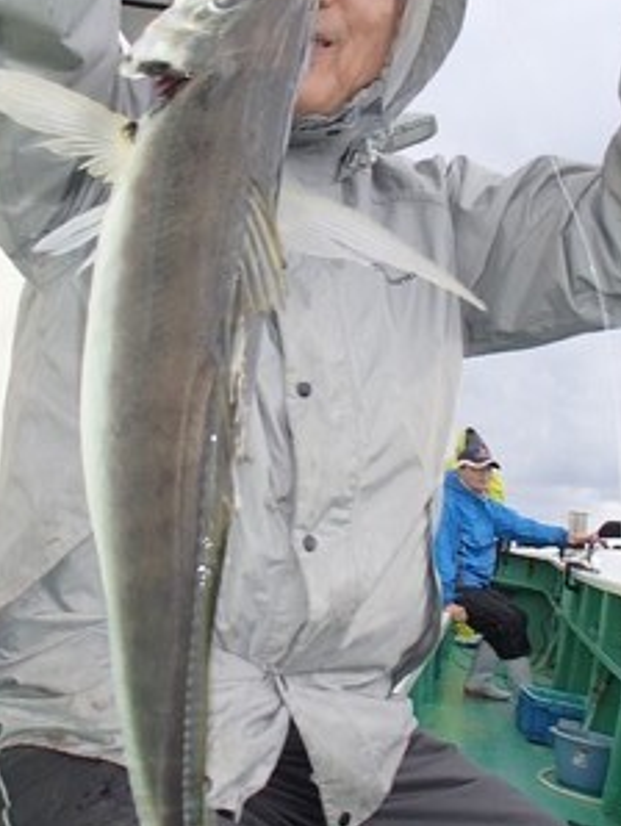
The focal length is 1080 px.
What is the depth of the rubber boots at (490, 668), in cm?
540.0
